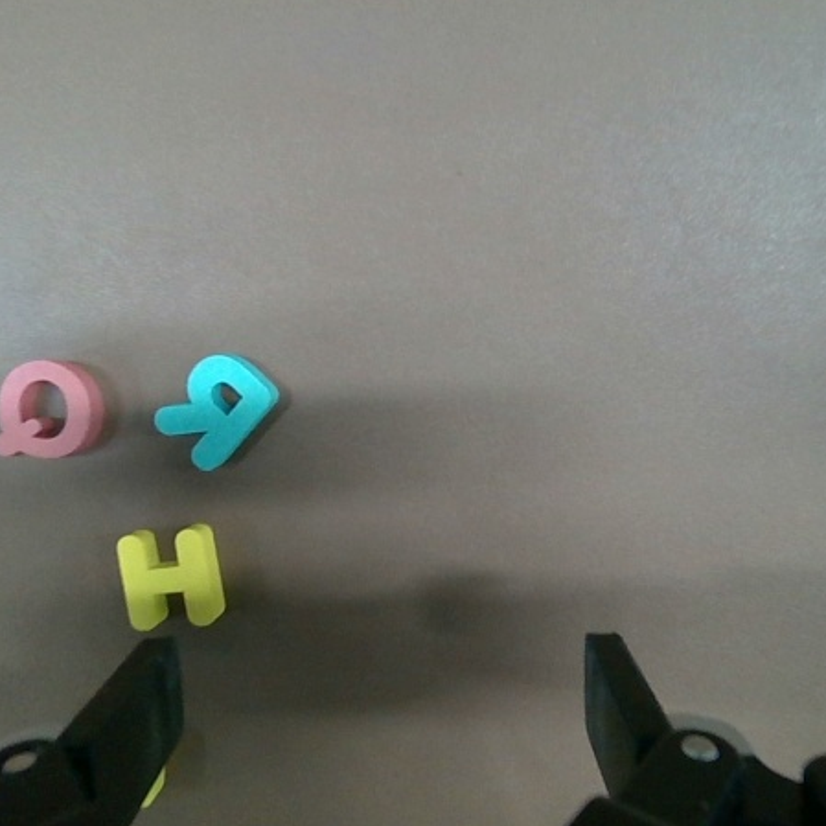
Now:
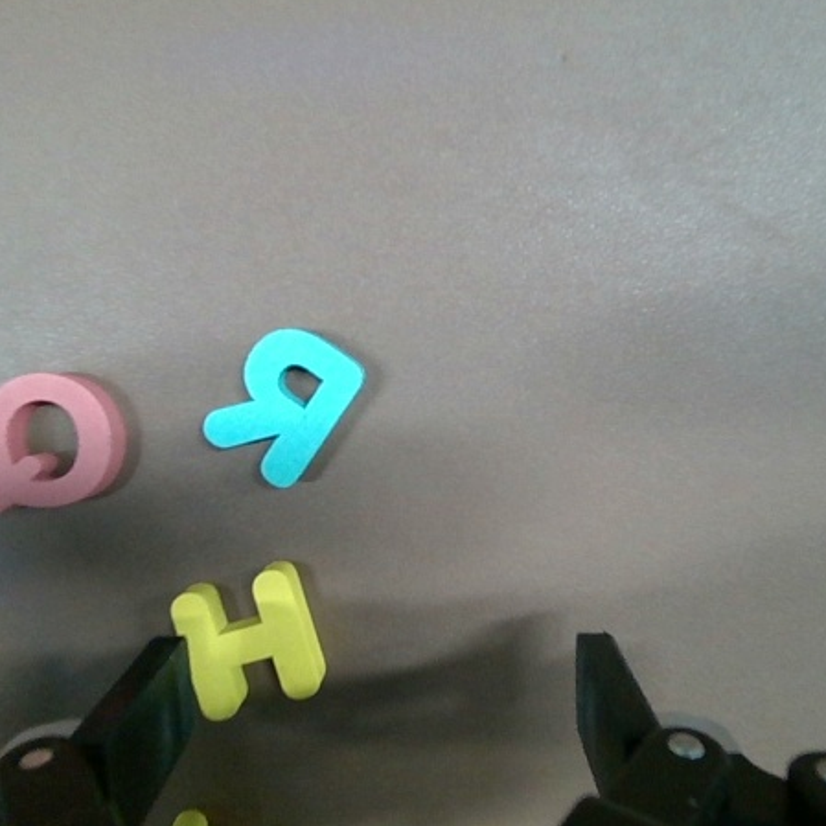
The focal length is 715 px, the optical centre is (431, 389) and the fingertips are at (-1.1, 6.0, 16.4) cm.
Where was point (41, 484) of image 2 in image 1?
[39, 440]
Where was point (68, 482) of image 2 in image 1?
[58, 442]
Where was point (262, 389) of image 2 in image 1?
[198, 396]
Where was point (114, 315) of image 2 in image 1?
[106, 323]
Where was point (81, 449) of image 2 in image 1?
[69, 420]
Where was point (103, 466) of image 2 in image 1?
[83, 434]
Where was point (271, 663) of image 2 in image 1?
[182, 596]
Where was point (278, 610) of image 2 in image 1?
[191, 559]
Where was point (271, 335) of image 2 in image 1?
[209, 358]
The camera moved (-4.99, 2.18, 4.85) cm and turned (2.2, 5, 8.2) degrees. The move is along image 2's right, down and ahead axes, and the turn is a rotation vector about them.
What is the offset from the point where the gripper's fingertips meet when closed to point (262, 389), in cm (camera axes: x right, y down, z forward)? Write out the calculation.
Same point in image 1: (198, 396)
Lens distortion: small
With the camera's turn undone = (198, 396) rotated by (-2.2, -5, -8.2) degrees = (132, 463)
Shift in x = 132 - 262 = -130 px
Pixels from centre = 132 - 431 = -299 px
Depth = (focal length * move right - pixels from centre * move ahead) / shift = (715 * (-4.99) - (-299) * 4.85) / (-130) = (-3567.85 - (-1450.15)) / (-130) = -2117.7 / (-130) = 16.3 cm
Right of the camera = (x - centre x) * depth / focal length = (262 - 431) * 16.3 / 715 = -3.9 cm
Down from the camera = (y - centre y) * depth / focal length = (389 - 389) * 16.3 / 715 = 0.0 cm
From the fingertips = (right, down, depth) - fingertips = (-3.9, 0.0, 16.3) - (-1.1, 6.0, 16.4) = (-2.8, -6.0, -0.1) cm
Between the fingers? no
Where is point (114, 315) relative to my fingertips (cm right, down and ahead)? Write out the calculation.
Same point in image 1: (106, 323)
Lens distortion: small
With the camera's turn undone = (106, 323) rotated by (-2.2, -5, -8.2) degrees = (24, 402)
Shift in x = 24 - 114 = -90 px
Pixels from centre = 24 - 431 = -407 px
Depth = (focal length * move right - pixels from centre * move ahead) / shift = (715 * (-4.99) - (-407) * 4.85) / (-90) = (-3567.85 - (-1973.95)) / (-90) = -1593.9 / (-90) = 17.7 cm
Right of the camera = (x - centre x) * depth / focal length = (114 - 431) * 17.7 / 715 = -7.8 cm
Down from the camera = (y - centre y) * depth / focal length = (315 - 389) * 17.7 / 715 = -1.8 cm
From the fingertips = (right, down, depth) - fingertips = (-7.8, -1.8, 17.7) - (-1.1, 6.0, 16.4) = (-6.7, -7.8, 1.3) cm
Between the fingers? no
